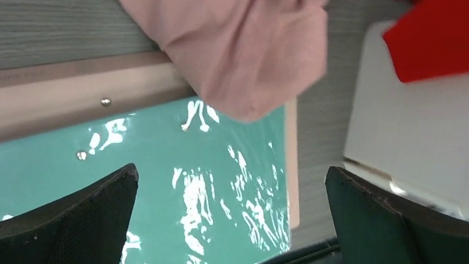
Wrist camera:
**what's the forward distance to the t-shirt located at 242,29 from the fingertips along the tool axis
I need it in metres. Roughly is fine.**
The t-shirt located at 242,29 is 0.15 metres ahead.

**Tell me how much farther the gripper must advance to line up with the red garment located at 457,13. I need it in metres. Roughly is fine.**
Approx. 0.17 metres.

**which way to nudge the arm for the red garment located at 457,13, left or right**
Right, that's it.

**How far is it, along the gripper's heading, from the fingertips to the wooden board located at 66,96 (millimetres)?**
The wooden board located at 66,96 is 103 millimetres ahead.

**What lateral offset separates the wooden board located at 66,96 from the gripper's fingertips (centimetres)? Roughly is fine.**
14 centimetres to the left or so.

